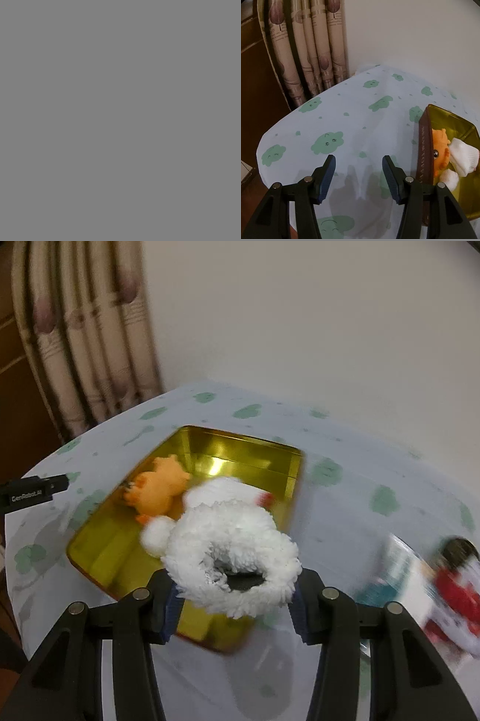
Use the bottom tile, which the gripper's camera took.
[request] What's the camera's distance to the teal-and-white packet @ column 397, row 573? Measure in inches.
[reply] 6.6in or so.
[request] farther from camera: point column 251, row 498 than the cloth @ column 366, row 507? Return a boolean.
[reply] False
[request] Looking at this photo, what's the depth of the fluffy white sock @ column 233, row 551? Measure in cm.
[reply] Roughly 8.7cm.
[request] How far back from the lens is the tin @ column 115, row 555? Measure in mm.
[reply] Looks like 209mm.
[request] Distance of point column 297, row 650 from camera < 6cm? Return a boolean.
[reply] False
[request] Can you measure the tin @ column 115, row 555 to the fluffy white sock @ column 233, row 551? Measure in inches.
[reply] Approximately 7.3in.
